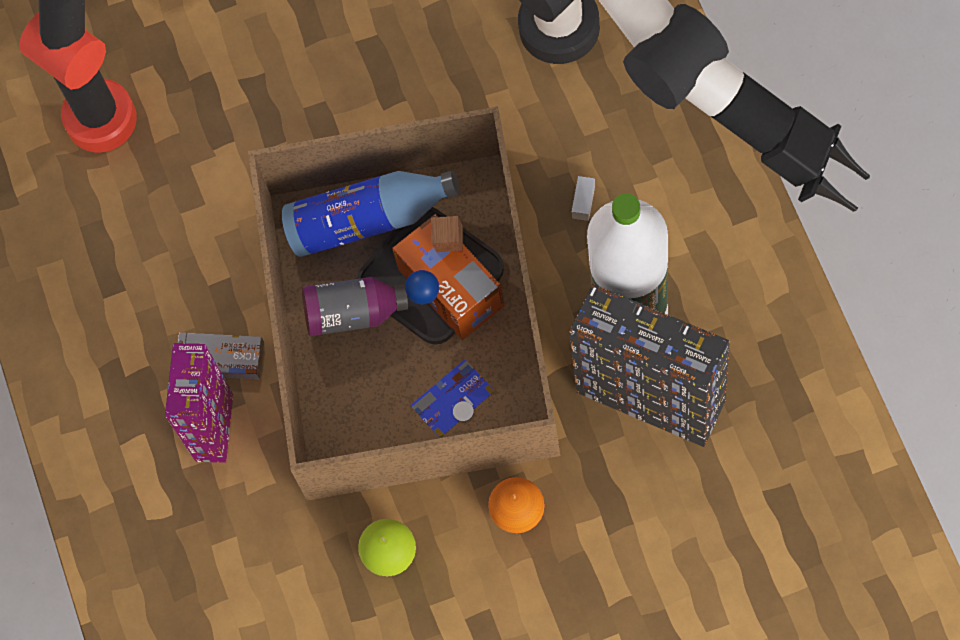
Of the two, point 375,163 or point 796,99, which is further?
point 796,99

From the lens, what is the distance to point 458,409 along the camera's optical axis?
264.5 centimetres

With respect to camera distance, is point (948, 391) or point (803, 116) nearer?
point (803, 116)

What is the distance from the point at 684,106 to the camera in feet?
9.081

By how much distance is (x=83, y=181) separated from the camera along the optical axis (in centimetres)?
279.7

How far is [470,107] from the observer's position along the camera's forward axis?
279.1cm

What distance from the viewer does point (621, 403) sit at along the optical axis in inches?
102.49

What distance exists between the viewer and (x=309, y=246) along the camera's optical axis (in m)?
2.686

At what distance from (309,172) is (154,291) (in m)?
0.238

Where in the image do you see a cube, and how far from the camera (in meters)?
(447, 234), 2.612 meters

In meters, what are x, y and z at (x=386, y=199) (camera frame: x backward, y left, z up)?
(-2.647, 0.110, 0.142)

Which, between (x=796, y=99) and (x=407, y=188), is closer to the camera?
(x=407, y=188)

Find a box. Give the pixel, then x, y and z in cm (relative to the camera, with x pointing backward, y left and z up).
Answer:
(649, 364), at (-243.2, -18.3, -4.8)

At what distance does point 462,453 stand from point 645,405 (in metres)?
0.216

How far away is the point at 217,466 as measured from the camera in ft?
8.694

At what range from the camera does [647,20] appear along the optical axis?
7.856ft

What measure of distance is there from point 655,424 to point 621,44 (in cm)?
50.2

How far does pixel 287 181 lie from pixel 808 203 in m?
1.110

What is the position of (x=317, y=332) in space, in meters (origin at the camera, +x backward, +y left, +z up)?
(-2.642, 0.191, -0.015)
